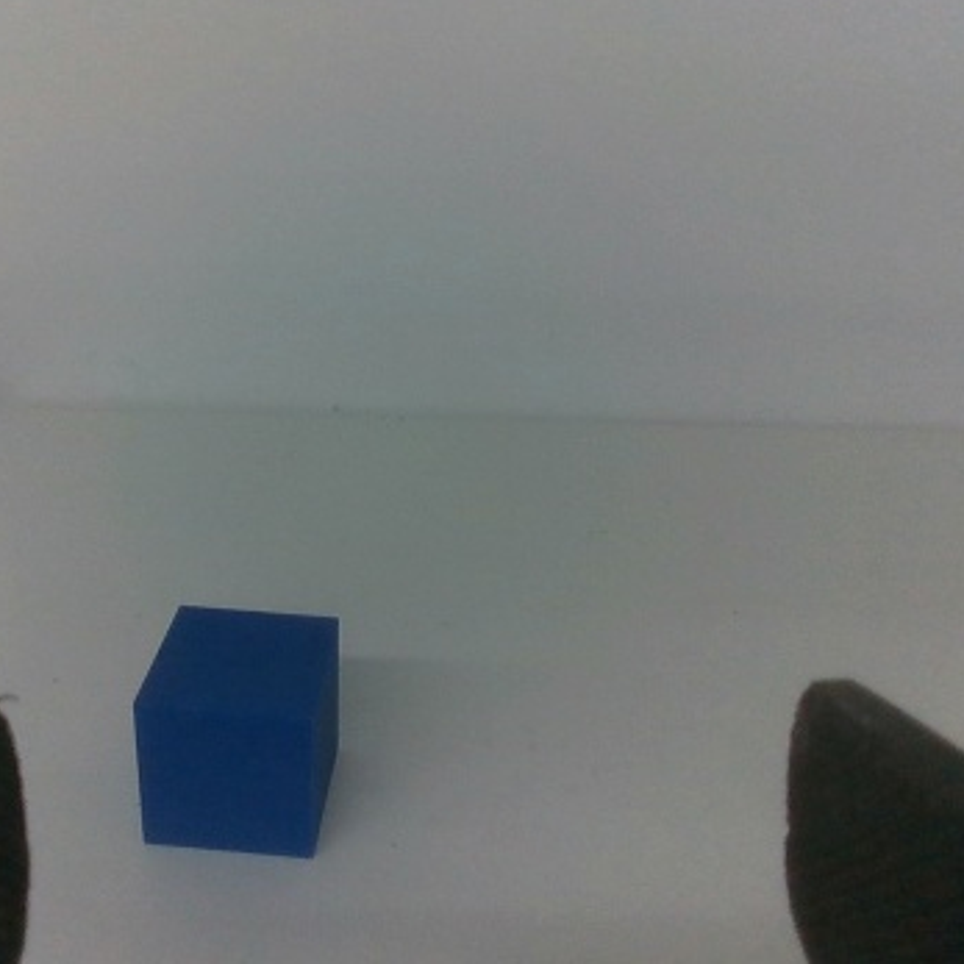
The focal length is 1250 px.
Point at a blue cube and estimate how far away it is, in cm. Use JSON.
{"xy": [237, 729], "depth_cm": 34.3}
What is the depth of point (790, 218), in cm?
59.4
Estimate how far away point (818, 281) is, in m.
0.608
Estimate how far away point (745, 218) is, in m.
0.595
